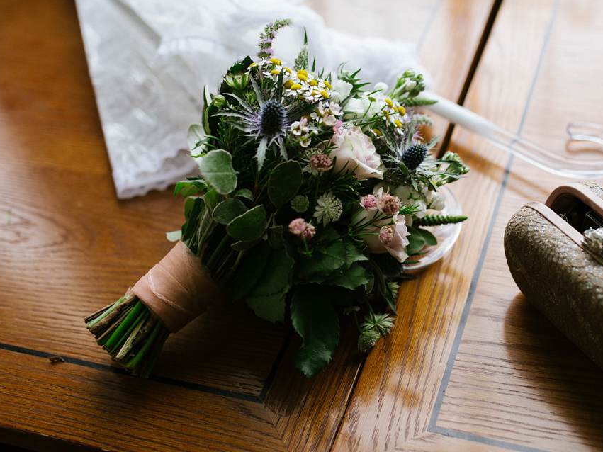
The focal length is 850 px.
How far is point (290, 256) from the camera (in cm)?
61.0
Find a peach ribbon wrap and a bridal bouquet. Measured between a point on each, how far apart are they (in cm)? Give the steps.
Peach ribbon wrap: pixel (177, 288), depth ≈ 61.8 cm
Bridal bouquet: pixel (292, 209), depth ≈ 61.2 cm
Offset across the image ≈ 10.3 cm
Depth offset = 61.8 - 61.2 = 0.6 cm
Straight-line distance = √(offset across the image² + depth offset²) = √(10.3² + 0.6²) = 10.3 cm
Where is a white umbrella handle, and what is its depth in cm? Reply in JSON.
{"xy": [538, 153], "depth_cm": 76.7}
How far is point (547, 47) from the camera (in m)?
0.89
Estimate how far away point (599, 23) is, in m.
0.91
